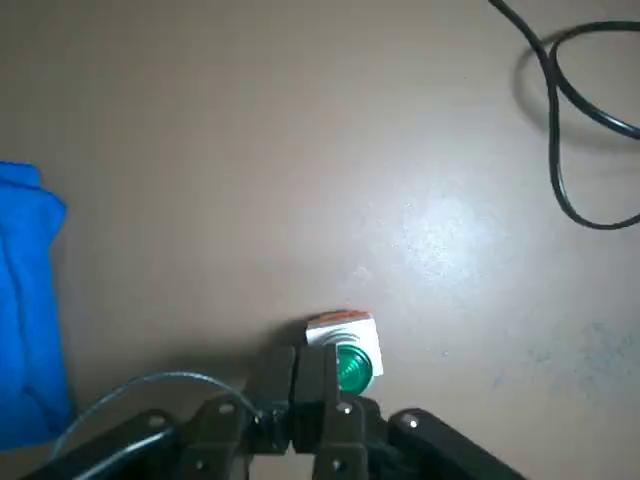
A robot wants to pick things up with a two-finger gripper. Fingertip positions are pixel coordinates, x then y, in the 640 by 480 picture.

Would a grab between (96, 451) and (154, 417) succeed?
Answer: No

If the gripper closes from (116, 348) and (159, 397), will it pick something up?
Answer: No

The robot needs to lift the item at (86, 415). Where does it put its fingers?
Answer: [[75, 420], [131, 383]]

